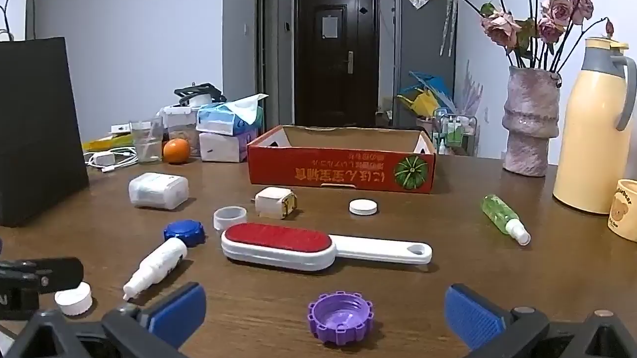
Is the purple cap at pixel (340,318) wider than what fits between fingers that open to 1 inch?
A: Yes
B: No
A
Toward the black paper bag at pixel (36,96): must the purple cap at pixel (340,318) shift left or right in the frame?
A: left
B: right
A
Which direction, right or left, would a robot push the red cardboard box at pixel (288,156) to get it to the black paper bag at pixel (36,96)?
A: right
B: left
B
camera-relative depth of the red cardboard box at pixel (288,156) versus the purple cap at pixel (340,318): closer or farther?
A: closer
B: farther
B
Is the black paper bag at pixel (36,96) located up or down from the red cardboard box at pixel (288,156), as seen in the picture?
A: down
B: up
B
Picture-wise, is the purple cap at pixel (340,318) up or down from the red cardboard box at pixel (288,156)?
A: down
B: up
A
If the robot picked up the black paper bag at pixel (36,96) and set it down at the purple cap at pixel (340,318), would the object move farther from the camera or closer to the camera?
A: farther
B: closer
B
